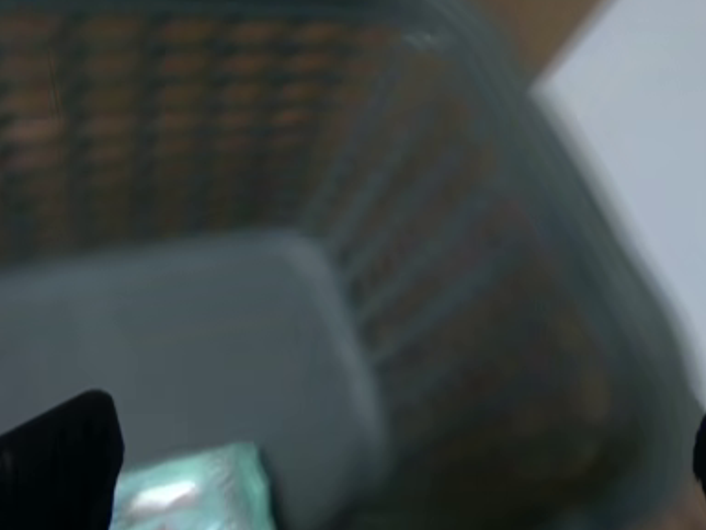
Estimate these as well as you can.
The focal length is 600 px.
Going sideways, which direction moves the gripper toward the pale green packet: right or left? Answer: Left.
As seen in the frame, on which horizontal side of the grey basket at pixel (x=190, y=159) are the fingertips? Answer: Right.
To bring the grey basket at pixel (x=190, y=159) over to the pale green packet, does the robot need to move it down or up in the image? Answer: Down.
